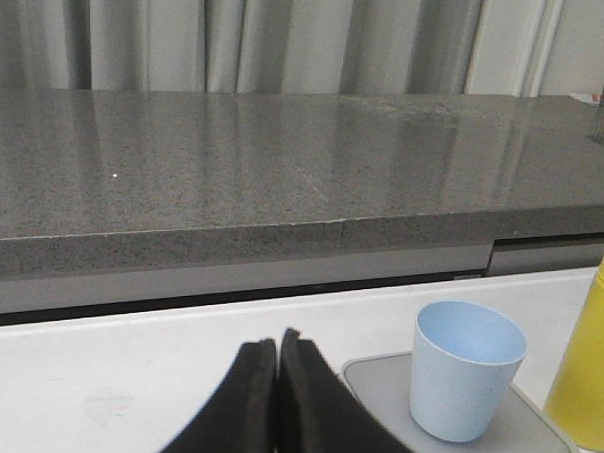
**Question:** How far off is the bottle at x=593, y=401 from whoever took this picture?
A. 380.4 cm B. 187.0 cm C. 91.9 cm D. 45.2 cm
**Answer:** D.

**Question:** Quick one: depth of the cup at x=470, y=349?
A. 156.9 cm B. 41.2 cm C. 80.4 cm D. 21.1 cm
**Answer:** B.

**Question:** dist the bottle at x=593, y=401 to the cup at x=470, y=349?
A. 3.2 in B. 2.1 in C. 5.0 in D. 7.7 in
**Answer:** C.

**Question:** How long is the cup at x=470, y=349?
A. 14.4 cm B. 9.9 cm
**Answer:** B.

